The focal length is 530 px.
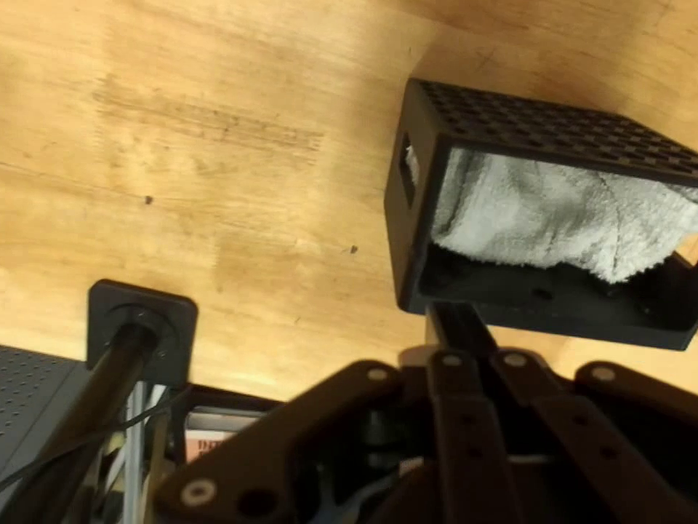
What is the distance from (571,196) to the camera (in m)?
0.257

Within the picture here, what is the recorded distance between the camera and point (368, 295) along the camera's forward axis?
38.6 centimetres

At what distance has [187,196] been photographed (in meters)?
0.352

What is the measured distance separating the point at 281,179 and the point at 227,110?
0.053 metres

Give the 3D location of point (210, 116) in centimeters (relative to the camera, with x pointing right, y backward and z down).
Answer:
(-8.4, -32.6, -8.8)

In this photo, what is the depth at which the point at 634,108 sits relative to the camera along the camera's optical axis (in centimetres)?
32.0

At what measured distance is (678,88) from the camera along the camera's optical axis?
1.028ft

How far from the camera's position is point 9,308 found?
39.6 centimetres

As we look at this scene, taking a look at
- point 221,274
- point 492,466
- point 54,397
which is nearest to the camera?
point 492,466

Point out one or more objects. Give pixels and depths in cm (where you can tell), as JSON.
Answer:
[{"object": "black box", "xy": [566, 327]}, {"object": "white towel", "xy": [566, 210], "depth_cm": 25.8}]

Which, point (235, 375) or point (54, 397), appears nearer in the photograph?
point (235, 375)

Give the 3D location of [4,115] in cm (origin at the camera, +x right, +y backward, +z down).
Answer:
(-21.0, -32.9, -8.9)

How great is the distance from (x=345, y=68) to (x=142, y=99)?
0.123 meters

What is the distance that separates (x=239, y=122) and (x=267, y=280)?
113mm

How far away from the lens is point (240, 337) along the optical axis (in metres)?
0.406

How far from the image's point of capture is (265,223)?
0.360 m

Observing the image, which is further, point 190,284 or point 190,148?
point 190,284

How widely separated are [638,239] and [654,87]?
0.117 m
